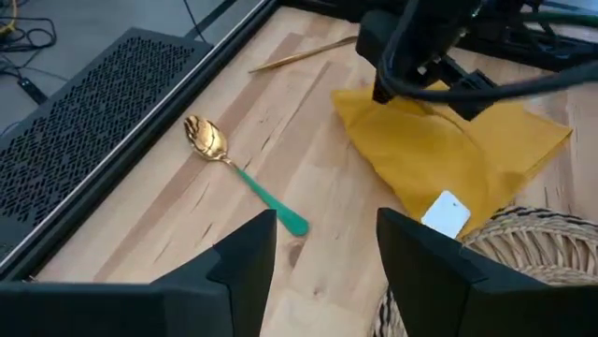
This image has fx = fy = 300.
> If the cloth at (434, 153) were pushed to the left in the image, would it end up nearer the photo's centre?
yes
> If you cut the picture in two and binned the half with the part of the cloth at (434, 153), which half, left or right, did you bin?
right
